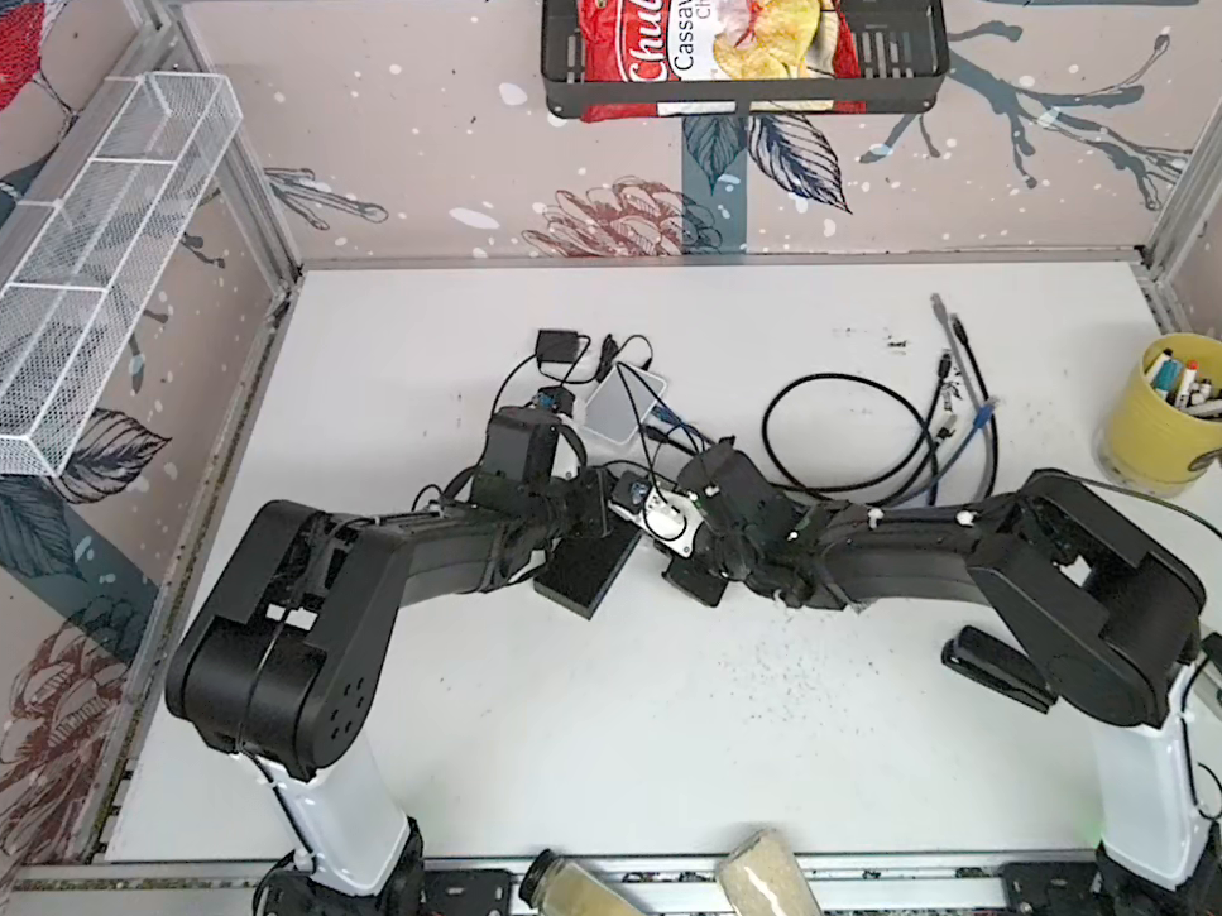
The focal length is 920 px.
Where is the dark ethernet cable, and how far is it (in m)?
(958, 321), 1.176 m
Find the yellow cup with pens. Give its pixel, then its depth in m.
(1187, 398), 0.939 m
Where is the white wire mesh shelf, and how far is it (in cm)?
(61, 315), 77.1 cm
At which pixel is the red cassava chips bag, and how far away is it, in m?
(674, 25), 0.913 m
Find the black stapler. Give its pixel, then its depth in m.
(987, 660), 0.856 m
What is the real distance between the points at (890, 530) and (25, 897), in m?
0.782
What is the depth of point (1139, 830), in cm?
61.9
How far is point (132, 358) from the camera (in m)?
0.964
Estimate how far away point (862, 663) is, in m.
0.886
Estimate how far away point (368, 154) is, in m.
1.169
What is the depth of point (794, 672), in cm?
88.2
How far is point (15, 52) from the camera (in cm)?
80.5
